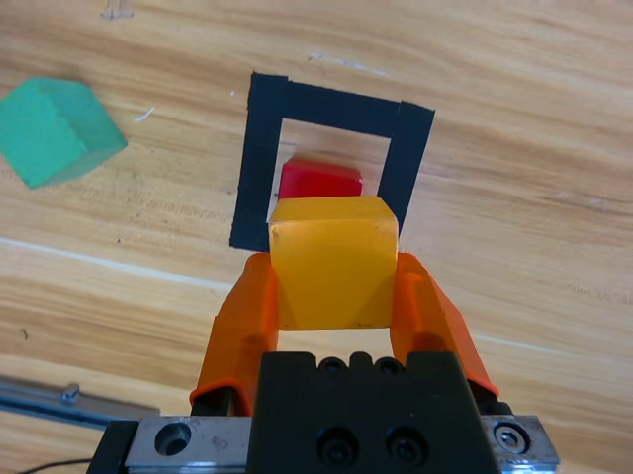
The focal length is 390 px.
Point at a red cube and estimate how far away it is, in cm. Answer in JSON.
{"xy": [318, 180], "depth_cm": 18.7}
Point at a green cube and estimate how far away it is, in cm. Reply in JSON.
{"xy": [54, 129], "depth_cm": 18.6}
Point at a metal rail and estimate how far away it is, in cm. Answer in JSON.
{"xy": [59, 400], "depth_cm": 28.1}
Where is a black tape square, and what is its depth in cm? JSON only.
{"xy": [258, 159], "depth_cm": 22.6}
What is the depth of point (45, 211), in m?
0.24
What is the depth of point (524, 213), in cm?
22.9
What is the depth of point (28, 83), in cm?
18.0
